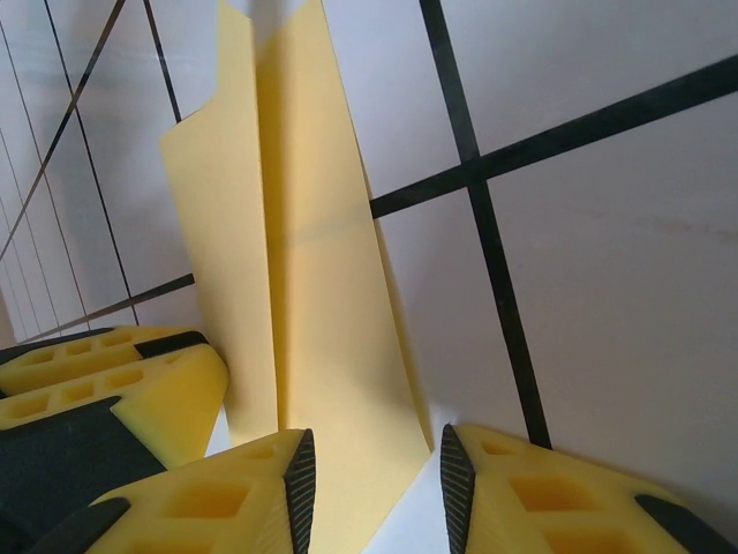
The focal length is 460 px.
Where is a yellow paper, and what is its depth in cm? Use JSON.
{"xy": [339, 354], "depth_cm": 11.4}
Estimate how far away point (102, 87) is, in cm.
18.9
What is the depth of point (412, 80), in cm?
8.2
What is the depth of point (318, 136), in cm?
10.3
